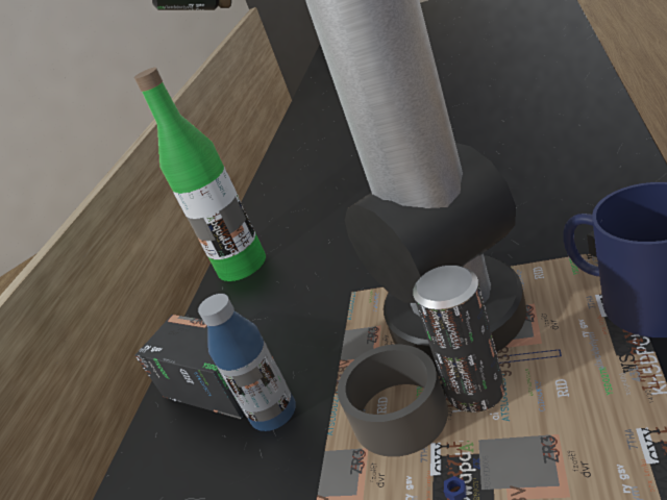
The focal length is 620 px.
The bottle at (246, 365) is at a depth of 22.7 inches.
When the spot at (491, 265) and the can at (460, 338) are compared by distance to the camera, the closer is the can at (460, 338).
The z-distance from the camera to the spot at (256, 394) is 23.5 inches.
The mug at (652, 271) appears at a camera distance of 20.9 inches.
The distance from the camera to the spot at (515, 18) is 53.7 inches.
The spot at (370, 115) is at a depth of 19.9 inches.
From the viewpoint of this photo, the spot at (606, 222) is 23.3 inches away.
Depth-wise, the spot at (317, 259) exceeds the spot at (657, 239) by 9.5 inches.
